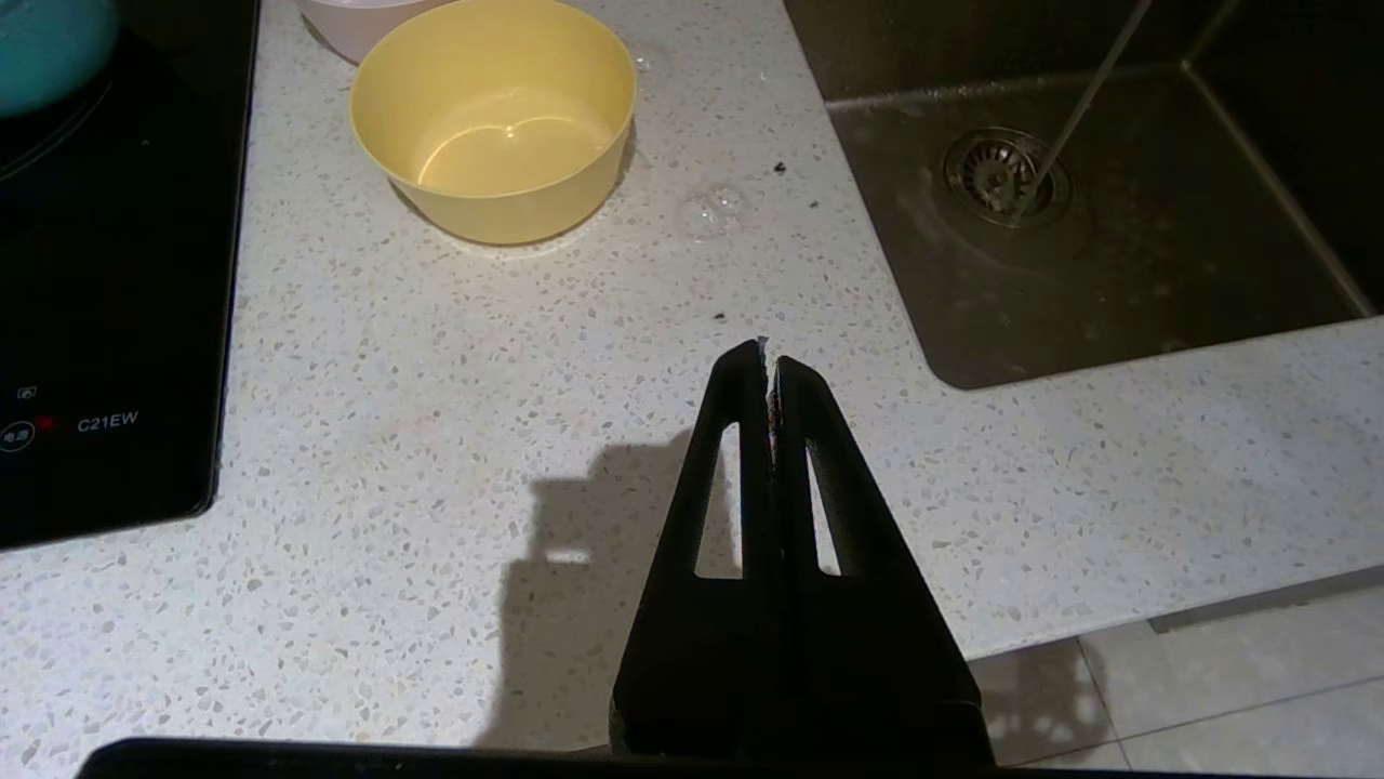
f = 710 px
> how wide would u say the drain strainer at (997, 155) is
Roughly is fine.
About 12 centimetres
